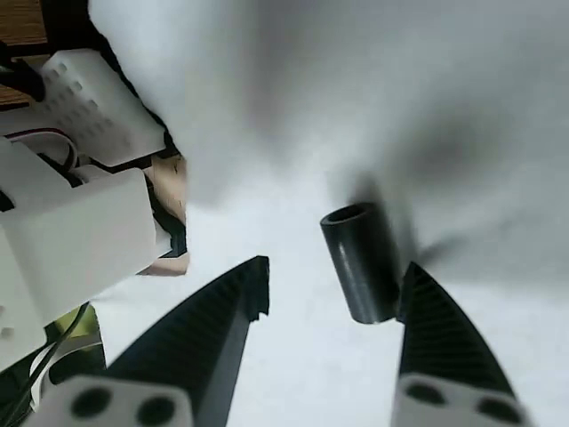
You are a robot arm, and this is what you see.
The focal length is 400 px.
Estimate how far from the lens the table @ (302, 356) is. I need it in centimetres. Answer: Its depth is about 17.7 cm.
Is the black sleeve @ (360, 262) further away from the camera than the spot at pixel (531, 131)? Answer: yes
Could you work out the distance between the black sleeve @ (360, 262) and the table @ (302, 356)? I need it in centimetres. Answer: Roughly 7.1 cm in a straight line.
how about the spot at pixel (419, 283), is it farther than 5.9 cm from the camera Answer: yes
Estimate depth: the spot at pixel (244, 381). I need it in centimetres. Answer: The camera is 21.4 cm from the spot at pixel (244, 381).
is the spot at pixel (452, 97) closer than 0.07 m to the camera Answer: no
